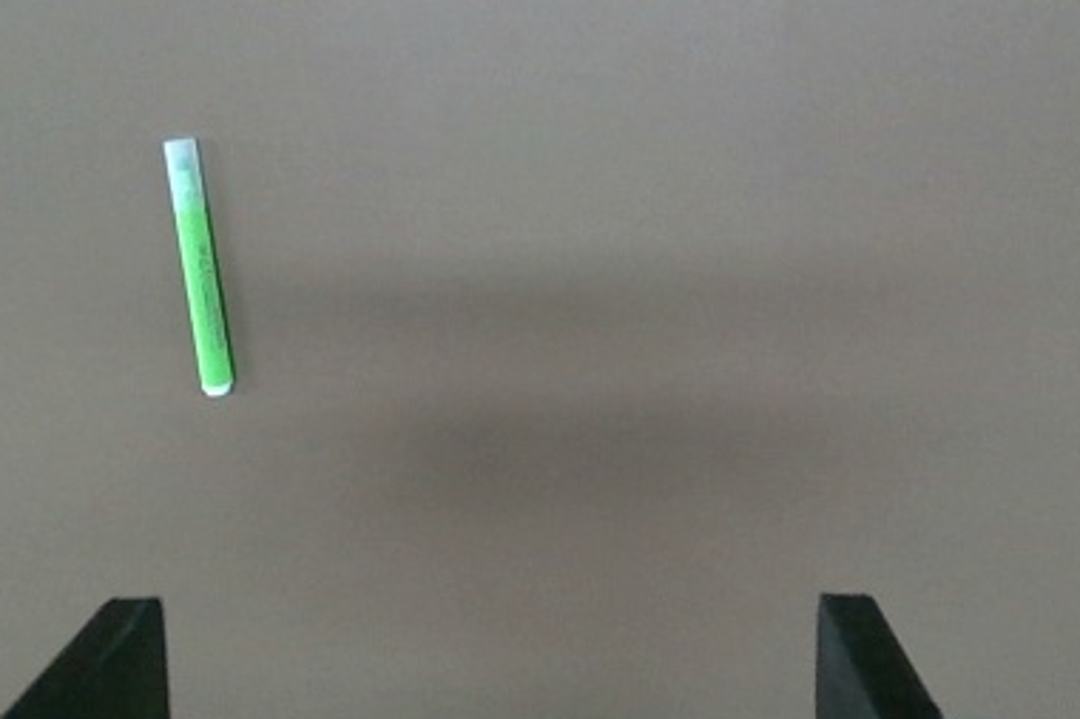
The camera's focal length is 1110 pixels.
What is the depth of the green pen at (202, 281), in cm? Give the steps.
True size ≈ 13.2 cm
Opposite edges: (180, 141), (220, 397)
Size in pixels = sqrt((220 - 180)^2 + (397 - 141)^2) = 259 px
Distance = focal length * true size / size in pixels = 1110 * 13.2 / 259 = 56.6 cm
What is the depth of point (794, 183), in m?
0.545
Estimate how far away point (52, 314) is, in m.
0.568
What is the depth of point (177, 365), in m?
0.570
